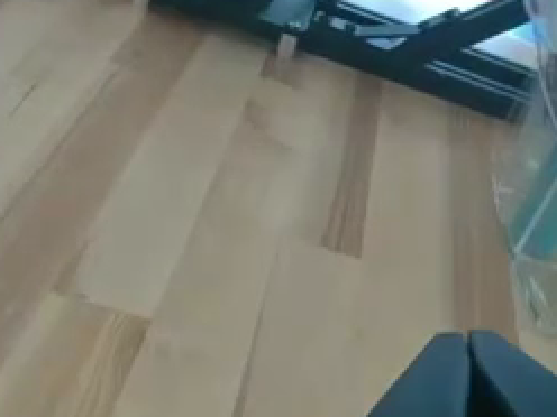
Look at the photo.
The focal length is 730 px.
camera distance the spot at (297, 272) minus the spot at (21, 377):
7.9 centimetres.
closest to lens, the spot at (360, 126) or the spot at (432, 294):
The spot at (432, 294).
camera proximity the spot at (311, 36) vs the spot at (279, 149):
The spot at (279, 149).
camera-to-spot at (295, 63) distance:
54.1 centimetres.
